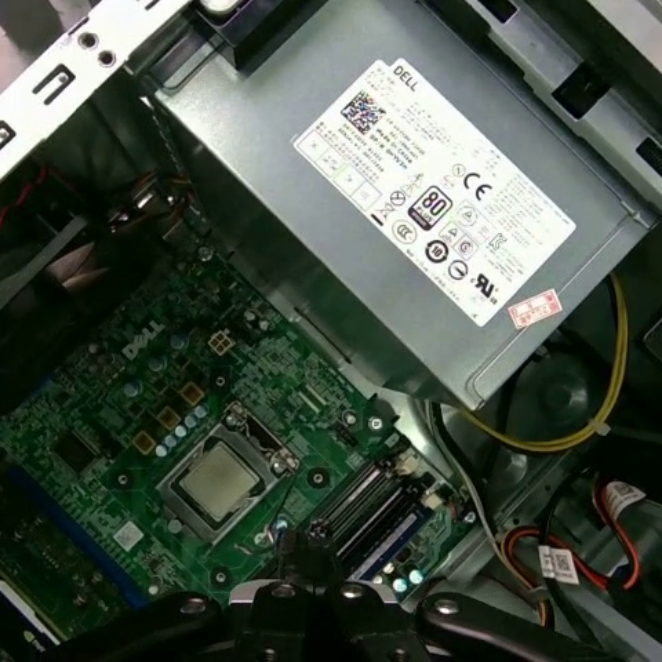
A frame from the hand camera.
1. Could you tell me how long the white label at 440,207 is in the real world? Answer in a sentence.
It's about 7.7 centimetres long.
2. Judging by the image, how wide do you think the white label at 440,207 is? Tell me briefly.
Around 4.2 centimetres, I'd say.
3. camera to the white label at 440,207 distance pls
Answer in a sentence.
It's roughly 16.1 centimetres from the lens.
